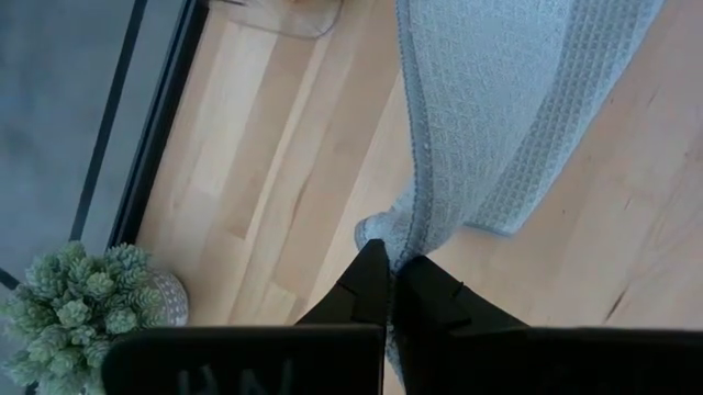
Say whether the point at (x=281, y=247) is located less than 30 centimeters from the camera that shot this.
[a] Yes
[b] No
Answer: b
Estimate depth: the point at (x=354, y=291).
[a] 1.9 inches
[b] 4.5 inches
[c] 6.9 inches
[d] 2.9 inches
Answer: d
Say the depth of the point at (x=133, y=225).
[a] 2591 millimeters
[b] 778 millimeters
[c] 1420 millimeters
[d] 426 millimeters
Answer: d
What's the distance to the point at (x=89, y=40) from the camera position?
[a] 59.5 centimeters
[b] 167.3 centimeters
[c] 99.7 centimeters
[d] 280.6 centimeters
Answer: b
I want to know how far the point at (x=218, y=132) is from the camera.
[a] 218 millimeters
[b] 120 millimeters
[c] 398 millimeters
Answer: c
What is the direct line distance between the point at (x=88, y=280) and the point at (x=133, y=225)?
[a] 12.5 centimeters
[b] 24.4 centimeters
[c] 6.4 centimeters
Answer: a
